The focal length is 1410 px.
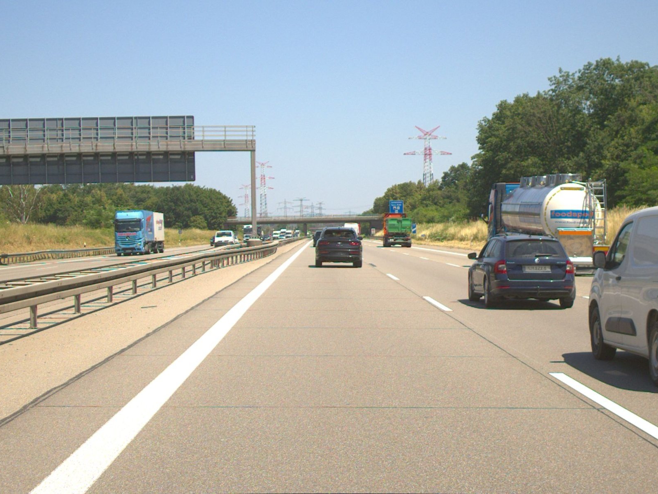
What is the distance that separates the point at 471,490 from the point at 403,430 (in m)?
2.45

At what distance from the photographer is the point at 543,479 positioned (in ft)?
28.7

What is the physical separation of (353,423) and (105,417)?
204 cm

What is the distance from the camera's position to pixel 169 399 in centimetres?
1284

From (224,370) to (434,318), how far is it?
32.7 ft

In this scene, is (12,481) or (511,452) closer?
(12,481)

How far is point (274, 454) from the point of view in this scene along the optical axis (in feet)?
31.6

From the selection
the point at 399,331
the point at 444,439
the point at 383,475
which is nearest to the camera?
the point at 383,475

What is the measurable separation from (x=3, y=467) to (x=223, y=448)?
1.59 meters

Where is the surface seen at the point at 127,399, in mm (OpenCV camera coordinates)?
(-1828, 1370, 12772)

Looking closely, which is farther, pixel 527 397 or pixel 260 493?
pixel 527 397

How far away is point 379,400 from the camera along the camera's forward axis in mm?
12822

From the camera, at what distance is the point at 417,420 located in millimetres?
11492

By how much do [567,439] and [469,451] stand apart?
0.98m

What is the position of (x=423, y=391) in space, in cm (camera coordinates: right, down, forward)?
(91, 138, 1357)

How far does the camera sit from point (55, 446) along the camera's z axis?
32.8 feet

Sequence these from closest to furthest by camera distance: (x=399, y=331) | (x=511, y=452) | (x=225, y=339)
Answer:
(x=511, y=452) < (x=225, y=339) < (x=399, y=331)

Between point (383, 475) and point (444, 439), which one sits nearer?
point (383, 475)

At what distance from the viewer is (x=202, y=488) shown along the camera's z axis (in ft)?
27.6

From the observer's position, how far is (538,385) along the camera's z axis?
14137 millimetres

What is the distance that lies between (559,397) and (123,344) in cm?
744

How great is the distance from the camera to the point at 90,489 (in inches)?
331

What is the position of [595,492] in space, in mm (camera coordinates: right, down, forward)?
(1572, 1438, 8311)
